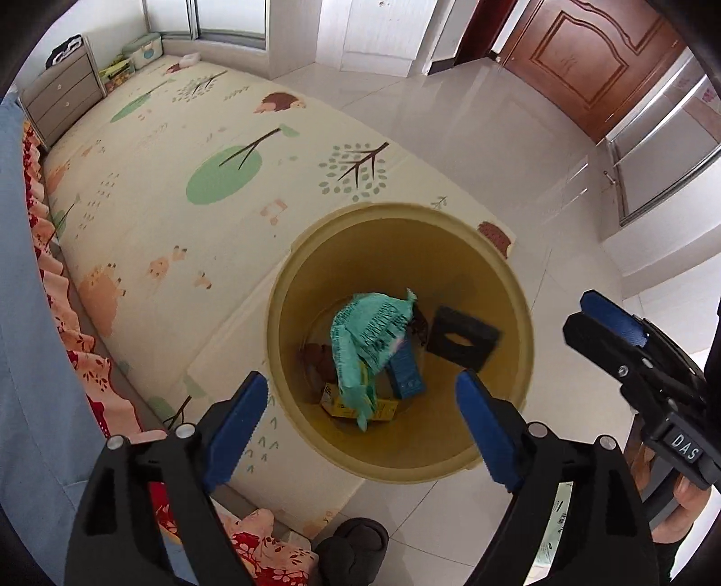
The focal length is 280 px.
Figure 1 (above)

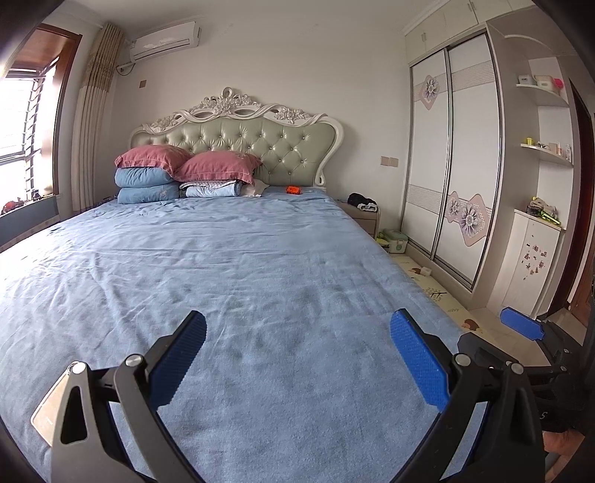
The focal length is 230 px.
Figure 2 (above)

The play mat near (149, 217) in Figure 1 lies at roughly 498 millimetres from the camera.
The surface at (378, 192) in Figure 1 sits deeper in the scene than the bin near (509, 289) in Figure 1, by 326 millimetres.
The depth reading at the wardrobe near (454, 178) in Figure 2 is 1433 millimetres.
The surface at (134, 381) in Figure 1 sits 399 millimetres from the camera.
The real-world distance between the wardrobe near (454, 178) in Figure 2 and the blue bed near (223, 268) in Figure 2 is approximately 1764 millimetres.
